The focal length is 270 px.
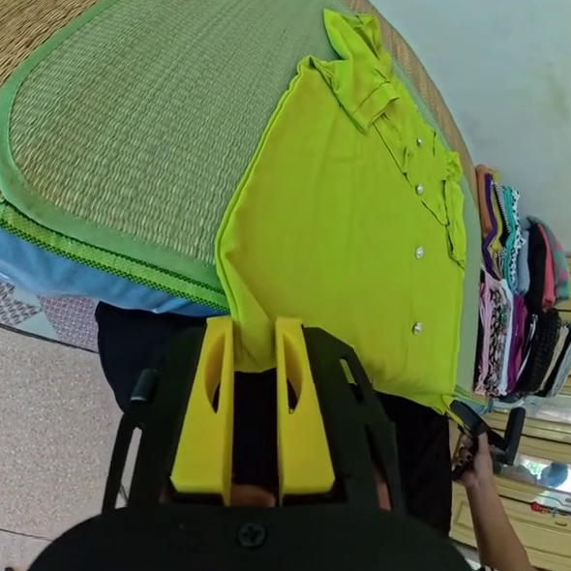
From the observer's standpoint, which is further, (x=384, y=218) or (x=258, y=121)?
(x=384, y=218)

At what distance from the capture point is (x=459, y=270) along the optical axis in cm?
65.6

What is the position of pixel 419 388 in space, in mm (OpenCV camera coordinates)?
(265, 187, 467)

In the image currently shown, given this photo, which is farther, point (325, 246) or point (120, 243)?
point (325, 246)

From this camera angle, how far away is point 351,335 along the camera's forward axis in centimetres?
30.7

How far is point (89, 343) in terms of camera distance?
60.5 centimetres

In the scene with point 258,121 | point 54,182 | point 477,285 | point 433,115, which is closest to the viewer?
point 54,182

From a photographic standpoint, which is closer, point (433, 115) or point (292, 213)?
point (292, 213)

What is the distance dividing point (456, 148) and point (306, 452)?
1.200 metres

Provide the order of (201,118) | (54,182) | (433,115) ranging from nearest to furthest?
1. (54,182)
2. (201,118)
3. (433,115)

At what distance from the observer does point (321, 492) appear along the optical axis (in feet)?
0.179

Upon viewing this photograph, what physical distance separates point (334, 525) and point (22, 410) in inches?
33.64

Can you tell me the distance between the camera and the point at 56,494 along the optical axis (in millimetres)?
446

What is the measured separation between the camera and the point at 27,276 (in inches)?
6.07

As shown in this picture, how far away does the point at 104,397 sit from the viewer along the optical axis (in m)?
0.611

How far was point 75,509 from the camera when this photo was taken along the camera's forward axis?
1.538 ft

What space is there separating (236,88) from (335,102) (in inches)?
6.29

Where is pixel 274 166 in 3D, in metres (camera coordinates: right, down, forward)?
(-0.009, -0.114, 0.251)

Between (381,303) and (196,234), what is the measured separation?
0.262m

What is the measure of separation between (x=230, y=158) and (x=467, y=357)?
0.891 meters

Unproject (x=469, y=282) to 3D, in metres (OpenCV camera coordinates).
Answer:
(0.612, -0.033, 0.797)

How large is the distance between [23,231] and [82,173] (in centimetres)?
5.7

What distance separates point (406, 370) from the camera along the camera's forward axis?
1.353 feet
